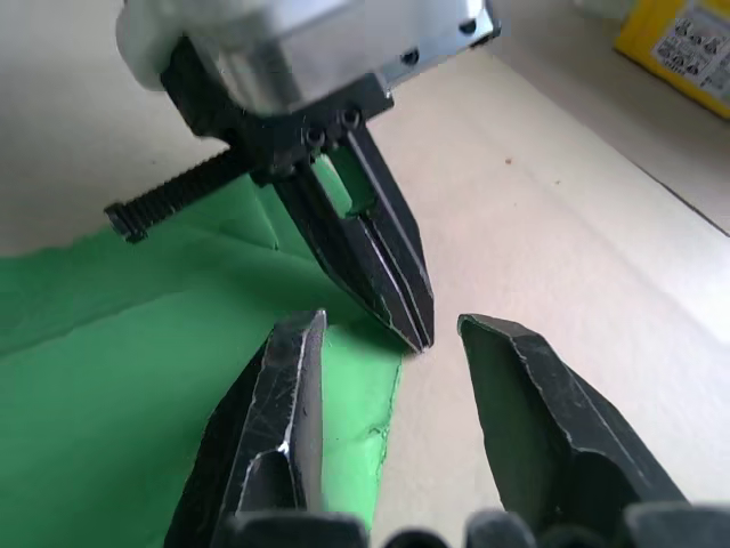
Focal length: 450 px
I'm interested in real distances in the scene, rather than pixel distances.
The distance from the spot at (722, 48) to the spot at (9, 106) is 34.9 cm.
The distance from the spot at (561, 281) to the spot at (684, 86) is 18.0 cm.
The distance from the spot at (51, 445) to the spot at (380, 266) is 10.5 cm.
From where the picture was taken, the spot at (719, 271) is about 19.3 cm away.
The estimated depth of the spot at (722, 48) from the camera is 23.7 cm.
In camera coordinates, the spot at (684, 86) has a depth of 25.8 cm.
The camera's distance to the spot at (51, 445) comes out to 12.2 cm.
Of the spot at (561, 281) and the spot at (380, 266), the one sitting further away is the spot at (561, 281).
